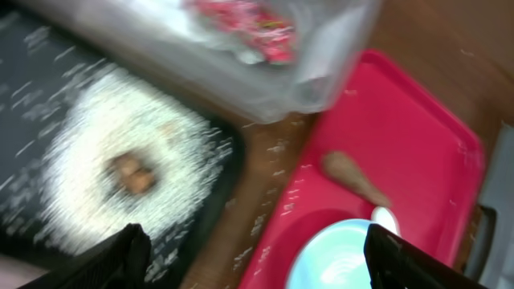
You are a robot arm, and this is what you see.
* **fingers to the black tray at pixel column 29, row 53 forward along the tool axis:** 17.8 centimetres
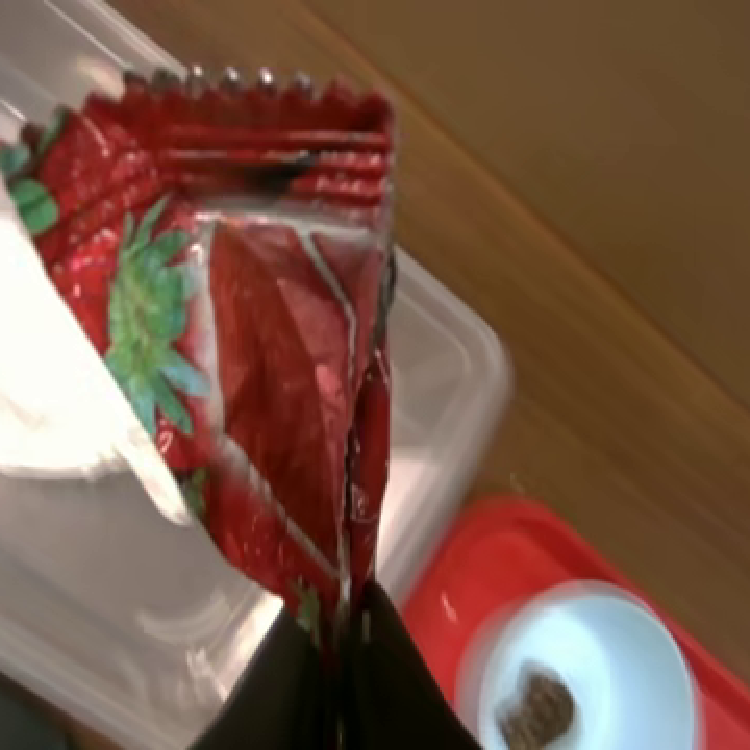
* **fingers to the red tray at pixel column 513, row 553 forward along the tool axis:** 21.4 centimetres
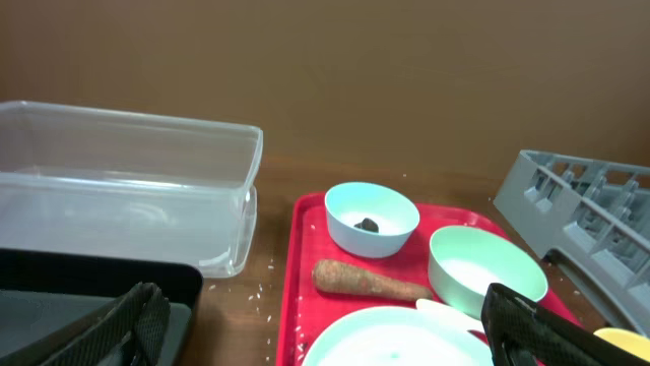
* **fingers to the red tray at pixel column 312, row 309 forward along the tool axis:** 16.0 centimetres
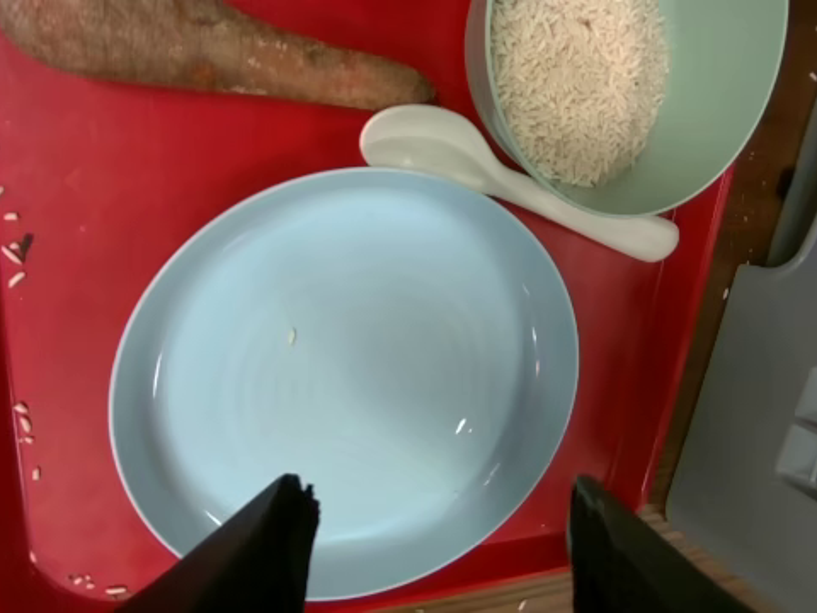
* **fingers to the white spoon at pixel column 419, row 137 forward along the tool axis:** 13.5 centimetres
